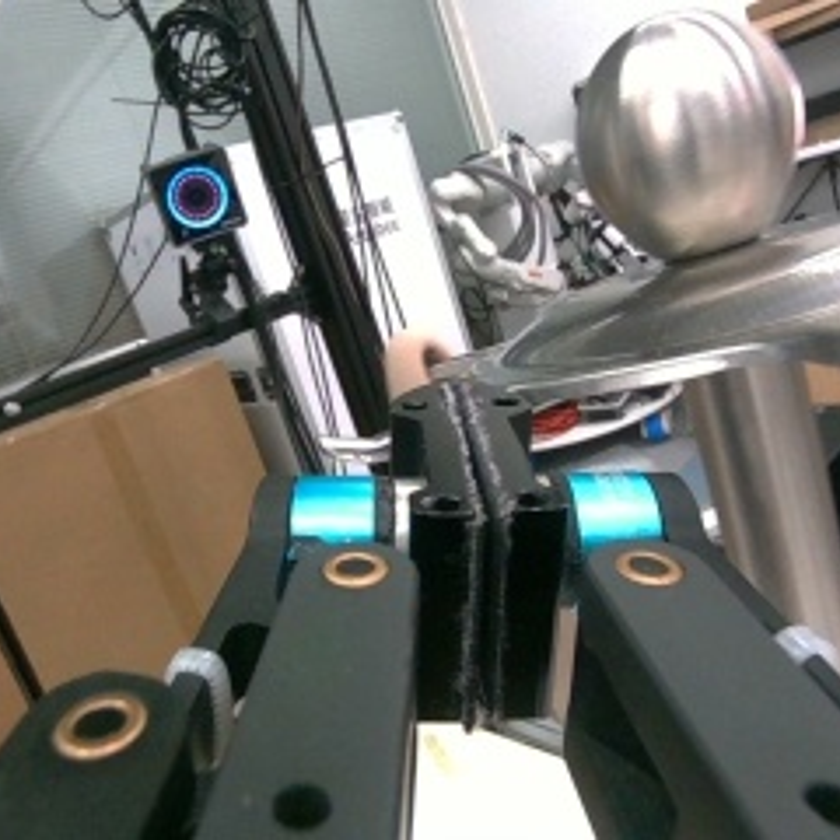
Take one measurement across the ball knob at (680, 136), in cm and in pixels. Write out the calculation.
Physical size ≈ 3.2 cm
Opposite edges: (575, 136), (803, 136)
Apparent size = 803 − 575 = 228 px
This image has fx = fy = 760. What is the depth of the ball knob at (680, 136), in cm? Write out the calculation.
Distance = focal length × physical size / apparent size = 760 × 3.2 / 228 = 10.7 cm
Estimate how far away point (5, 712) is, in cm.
172.3
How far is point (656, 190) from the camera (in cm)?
11.2
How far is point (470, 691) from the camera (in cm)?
8.9
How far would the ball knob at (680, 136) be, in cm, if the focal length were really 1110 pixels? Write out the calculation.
Distance = focal length × physical size / apparent size = 1110 × 3.2 / 228 = 15.6 cm
